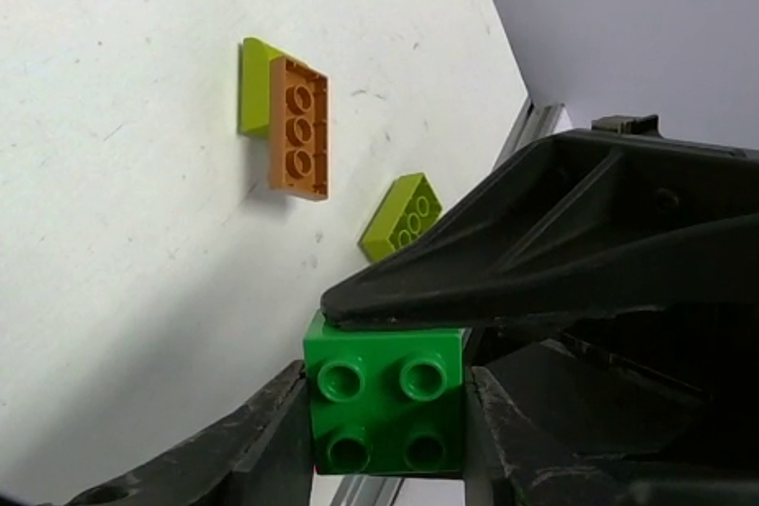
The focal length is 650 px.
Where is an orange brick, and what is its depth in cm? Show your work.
Location: (296, 86)
Edge pixels: (299, 61), (299, 194)
Apparent size = 194 - 61 = 133 px
Physical size ≈ 6.4 cm
Distance = focal length · physical size / apparent size = 650 · 6.4 / 133 = 31.3 cm
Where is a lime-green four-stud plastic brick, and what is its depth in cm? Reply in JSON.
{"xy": [409, 209], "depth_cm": 41.2}
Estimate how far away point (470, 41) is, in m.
0.528
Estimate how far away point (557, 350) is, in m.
0.185
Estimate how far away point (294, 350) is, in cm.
34.8
